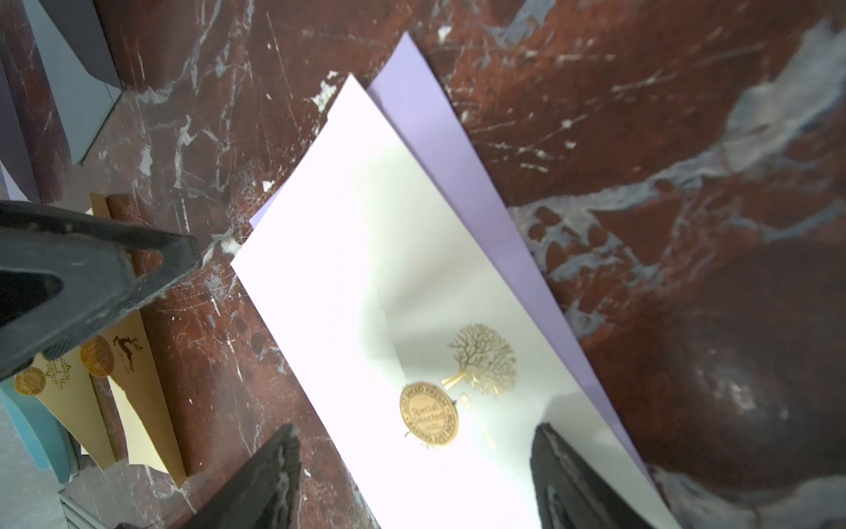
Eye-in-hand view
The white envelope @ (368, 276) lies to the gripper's left.
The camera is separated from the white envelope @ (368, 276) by one hundred twenty-one millimetres.
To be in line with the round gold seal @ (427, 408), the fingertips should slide five millimetres right.
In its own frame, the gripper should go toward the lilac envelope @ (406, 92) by three millimetres left and ninety-two millimetres up.
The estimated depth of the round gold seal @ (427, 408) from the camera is one hundred sixteen millimetres.
